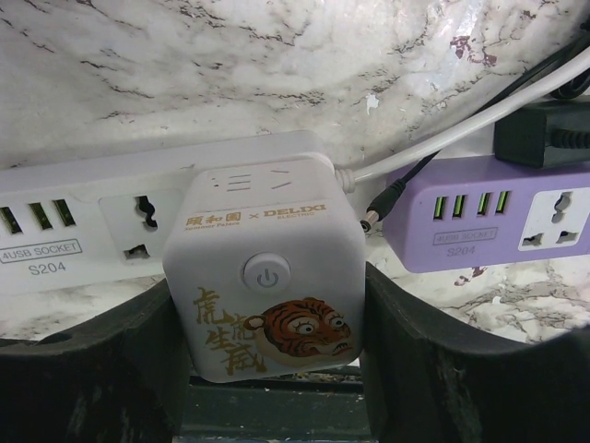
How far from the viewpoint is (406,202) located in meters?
0.169

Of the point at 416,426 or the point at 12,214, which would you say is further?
the point at 12,214

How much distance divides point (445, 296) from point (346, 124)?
13.7 cm

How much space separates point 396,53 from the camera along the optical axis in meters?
0.160

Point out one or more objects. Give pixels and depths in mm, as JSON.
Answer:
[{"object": "cube plug", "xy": [265, 276], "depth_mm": 103}]

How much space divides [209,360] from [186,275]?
0.033m

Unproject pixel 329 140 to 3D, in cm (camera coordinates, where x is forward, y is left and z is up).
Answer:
(17.6, -1.5, 4.0)

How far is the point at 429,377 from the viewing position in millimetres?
71

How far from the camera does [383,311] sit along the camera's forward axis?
0.329ft

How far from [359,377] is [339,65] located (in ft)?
0.722

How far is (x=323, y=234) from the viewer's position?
3.97 inches

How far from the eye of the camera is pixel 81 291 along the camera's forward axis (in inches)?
7.90

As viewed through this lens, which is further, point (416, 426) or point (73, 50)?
point (73, 50)

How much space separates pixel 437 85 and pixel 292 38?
0.234ft

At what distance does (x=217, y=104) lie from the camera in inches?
6.37

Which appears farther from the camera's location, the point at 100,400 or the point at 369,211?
the point at 369,211

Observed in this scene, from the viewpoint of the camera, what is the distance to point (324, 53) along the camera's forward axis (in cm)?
15.7

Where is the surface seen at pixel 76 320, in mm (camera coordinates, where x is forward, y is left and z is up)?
(210, 130, -57)
